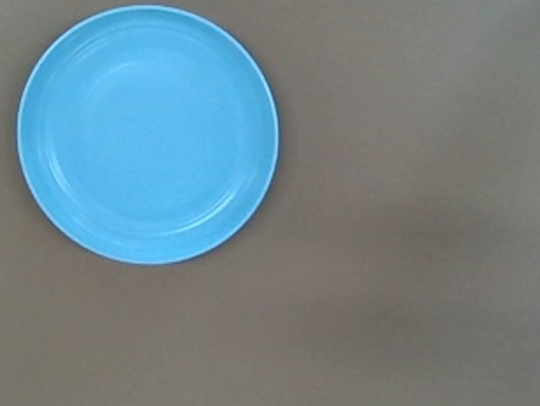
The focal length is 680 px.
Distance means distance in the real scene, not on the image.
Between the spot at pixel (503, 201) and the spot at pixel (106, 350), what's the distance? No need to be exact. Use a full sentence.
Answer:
The distance separating the spot at pixel (503, 201) and the spot at pixel (106, 350) is roughly 14 inches.
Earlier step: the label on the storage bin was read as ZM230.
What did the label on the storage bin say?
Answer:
The storage bin's label said ZM230.
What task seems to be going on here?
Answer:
It isn't clear, but the camera may be looking down at a plate to pick it up or put something on it.
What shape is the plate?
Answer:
Round, like a circle.
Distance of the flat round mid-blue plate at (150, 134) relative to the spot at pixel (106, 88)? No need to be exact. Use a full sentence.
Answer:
The distance of the spot at pixel (106, 88) from the flat round mid-blue plate at (150, 134) is about 2 inches.
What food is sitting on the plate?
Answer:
None, the plate is empty.
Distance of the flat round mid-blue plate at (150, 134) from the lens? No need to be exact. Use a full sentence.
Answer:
The image puts the flat round mid-blue plate at (150, 134) at a depth of 21 inches.
